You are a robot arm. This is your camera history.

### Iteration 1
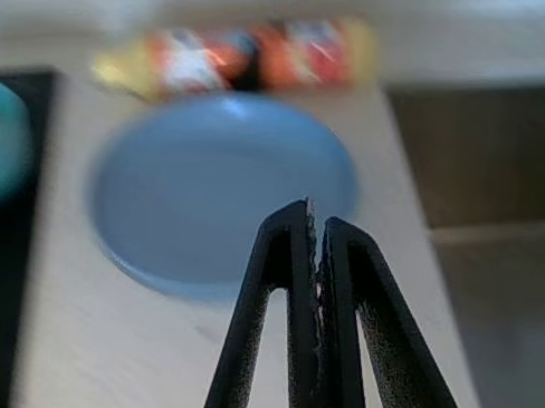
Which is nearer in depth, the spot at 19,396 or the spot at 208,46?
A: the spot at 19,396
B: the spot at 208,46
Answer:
A
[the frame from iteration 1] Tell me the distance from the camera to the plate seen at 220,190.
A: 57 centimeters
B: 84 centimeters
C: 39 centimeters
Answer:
A

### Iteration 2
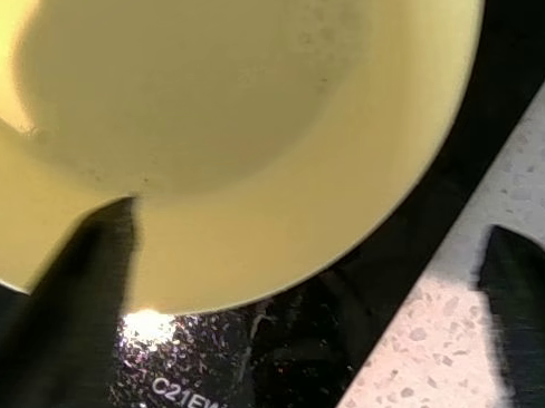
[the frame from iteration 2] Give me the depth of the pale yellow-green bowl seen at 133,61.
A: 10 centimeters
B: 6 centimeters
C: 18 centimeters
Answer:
C
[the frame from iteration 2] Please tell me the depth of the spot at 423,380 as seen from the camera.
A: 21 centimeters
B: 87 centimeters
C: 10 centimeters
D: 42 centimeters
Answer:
A
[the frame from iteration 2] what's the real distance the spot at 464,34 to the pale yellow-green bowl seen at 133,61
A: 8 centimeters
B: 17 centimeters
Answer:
A
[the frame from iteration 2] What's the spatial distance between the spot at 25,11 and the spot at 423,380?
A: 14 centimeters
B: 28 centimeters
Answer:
A
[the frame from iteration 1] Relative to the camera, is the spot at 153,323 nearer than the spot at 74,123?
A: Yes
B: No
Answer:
A
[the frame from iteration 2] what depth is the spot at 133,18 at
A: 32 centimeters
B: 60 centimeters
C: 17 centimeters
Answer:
C
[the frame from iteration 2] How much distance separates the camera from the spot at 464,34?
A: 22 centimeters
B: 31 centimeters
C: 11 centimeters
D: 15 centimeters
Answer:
D
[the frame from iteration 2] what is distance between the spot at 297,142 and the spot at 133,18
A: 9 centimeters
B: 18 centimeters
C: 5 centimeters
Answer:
C
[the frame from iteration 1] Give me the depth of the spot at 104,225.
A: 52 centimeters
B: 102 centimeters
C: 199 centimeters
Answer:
A
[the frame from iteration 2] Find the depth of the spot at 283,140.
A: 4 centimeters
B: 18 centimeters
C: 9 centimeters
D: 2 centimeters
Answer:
B
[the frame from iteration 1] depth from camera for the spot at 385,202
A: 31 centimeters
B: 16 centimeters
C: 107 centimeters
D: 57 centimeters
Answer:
D
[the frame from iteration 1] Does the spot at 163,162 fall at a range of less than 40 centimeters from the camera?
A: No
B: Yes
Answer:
A
